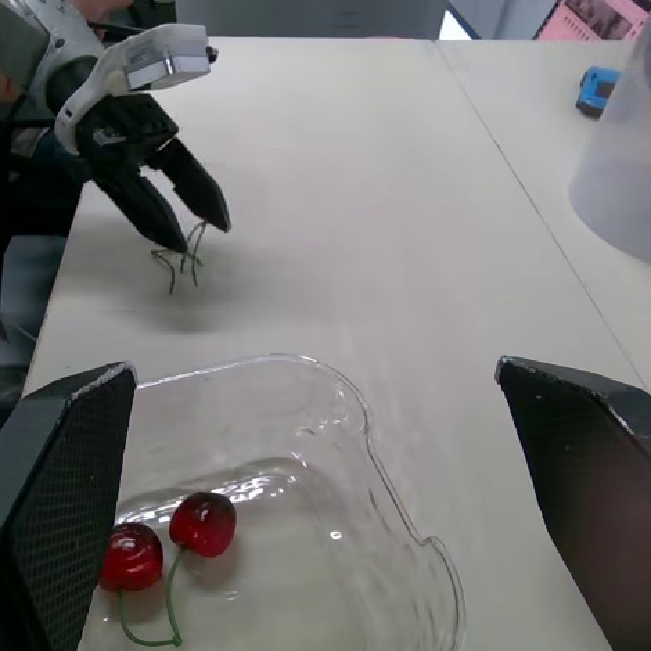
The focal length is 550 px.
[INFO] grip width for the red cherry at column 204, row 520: 3cm
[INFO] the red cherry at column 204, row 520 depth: 25cm
